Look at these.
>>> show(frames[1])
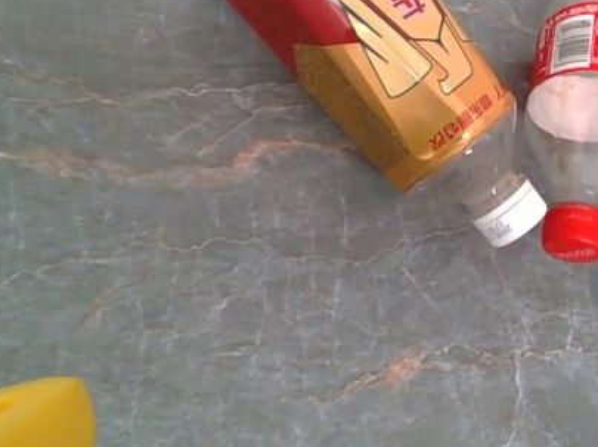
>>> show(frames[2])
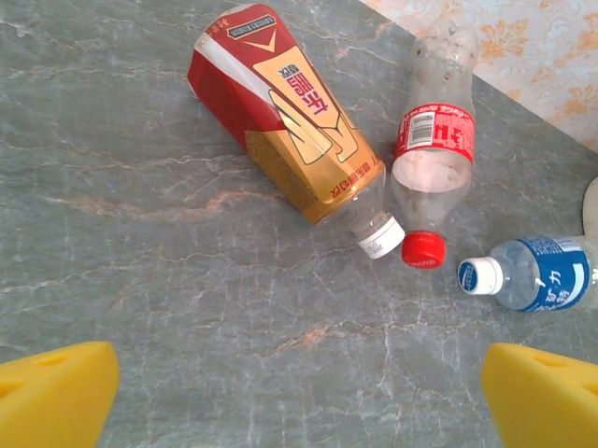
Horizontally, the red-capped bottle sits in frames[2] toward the right.
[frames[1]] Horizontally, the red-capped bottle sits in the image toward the right.
